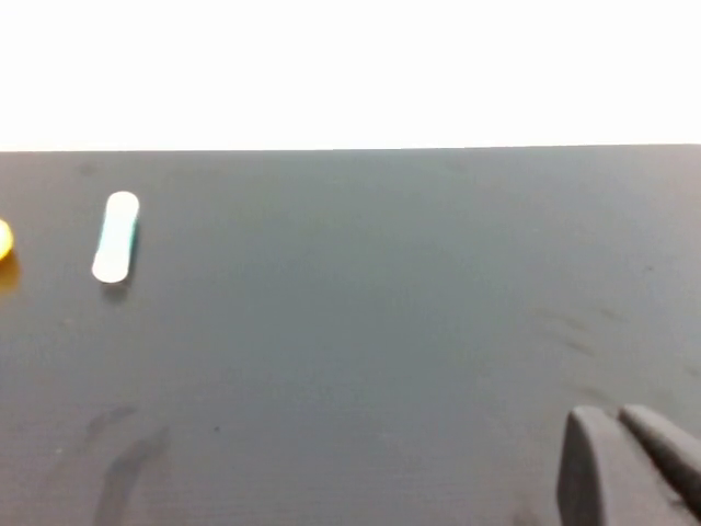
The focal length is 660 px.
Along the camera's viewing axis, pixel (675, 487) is 8.8 cm out.
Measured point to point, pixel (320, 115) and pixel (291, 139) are 3.6 cm apart.
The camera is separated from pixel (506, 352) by 38.8 cm.
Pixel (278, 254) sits 44.5 cm from the camera.
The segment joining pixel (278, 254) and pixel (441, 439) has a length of 17.1 cm.
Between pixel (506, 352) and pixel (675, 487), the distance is 30.5 cm.
